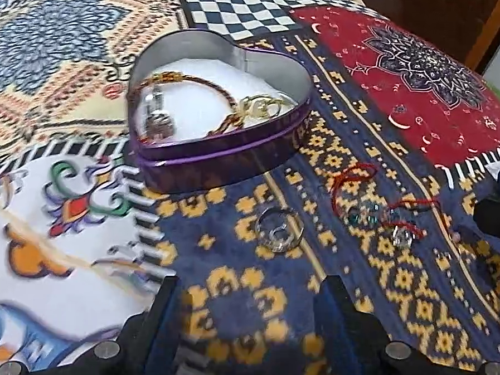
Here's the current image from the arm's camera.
Input: Before I do anything, I need to know how wide the purple heart-shaped jewelry box is.
Output: 9.2 cm
Input: what is distance between the purple heart-shaped jewelry box located at x=239, y=155 and the patterned cloth located at x=3, y=210
Output: 11.7 cm
